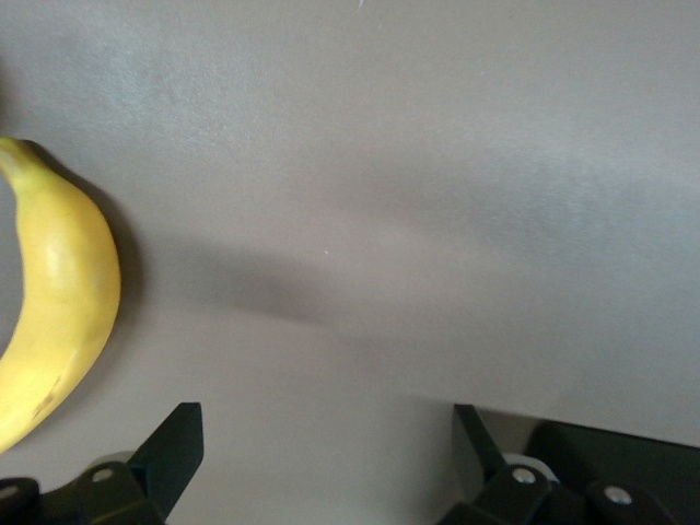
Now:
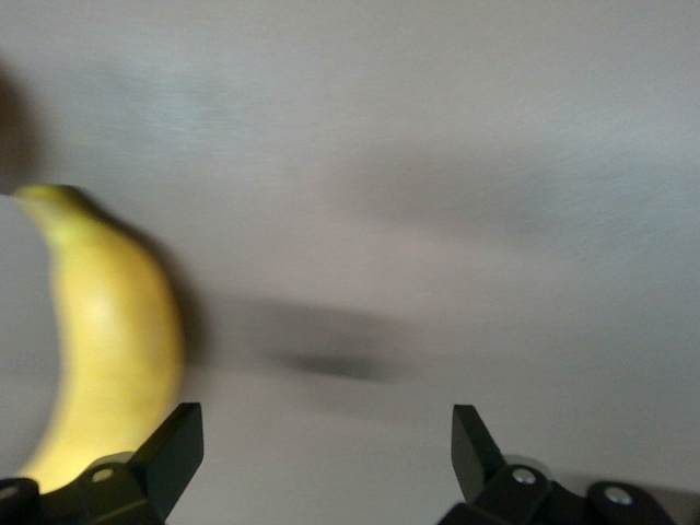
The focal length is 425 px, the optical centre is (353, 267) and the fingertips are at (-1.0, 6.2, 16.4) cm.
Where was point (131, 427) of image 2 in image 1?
[75, 351]
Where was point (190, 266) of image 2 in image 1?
[132, 216]
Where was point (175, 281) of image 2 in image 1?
[117, 228]
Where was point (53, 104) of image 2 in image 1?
[15, 68]
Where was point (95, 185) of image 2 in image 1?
[52, 142]
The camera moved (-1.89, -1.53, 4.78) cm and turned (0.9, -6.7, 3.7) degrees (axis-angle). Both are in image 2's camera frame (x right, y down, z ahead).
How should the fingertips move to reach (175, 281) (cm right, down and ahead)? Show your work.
In image 1: (117, 228)
Lens distortion: small
Without the rotation = (117, 228) rotated by (-0.9, 6.7, -3.7) degrees = (177, 250)
Shift in y = 250 − 281 = -31 px
Pixels from centre = 250 − 267 = -17 px
Depth = (focal length × move down − pixels from centre × move ahead) ÷ shift = (425 × (-1.53) − (-17) × 4.78) ÷ (-31) = (-650.25 − (-81.26)) ÷ (-31) = -568.99 ÷ (-31) = 18.4 cm
Right of the camera = (x − centre x) × depth ÷ focal length = (175 − 353) × 18.4 ÷ 425 = -7.7 cm
Down from the camera = (y − centre y) × depth ÷ focal length = (281 − 267) × 18.4 ÷ 425 = 0.6 cm
From the fingertips = (right, down, depth) − fingertips = (-7.7, 0.6, 18.4) − (-1.0, 6.2, 16.4) = (-6.7, -5.6, 2.0) cm
Between the fingers? no
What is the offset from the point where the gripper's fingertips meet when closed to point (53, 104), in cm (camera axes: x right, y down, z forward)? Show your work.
In image 1: (15, 68)
Lens distortion: small
Without the rotation = (15, 68) rotated by (-0.9, 6.7, -3.7) degrees = (81, 110)
Shift in x = 81 − 53 = 28 px
Pixels from centre = 81 − 353 = -272 px
Depth = (focal length × move right − pixels from centre × move ahead) ÷ shift = (425 × (-1.89) − (-272) × 4.78) ÷ 28 = (-803.25 − (-1300.16)) ÷ 28 = 496.91 ÷ 28 = 17.7 cm
Right of the camera ≈ -12.6 cm
Down from the camera ≈ -6.9 cm
From the fingertips = (right, down, depth) − fingertips = (-12.6, -6.9, 17.7) − (-1.0, 6.2, 16.4) = (-11.6, -13.1, 1.3) cm
Between the fingers? no
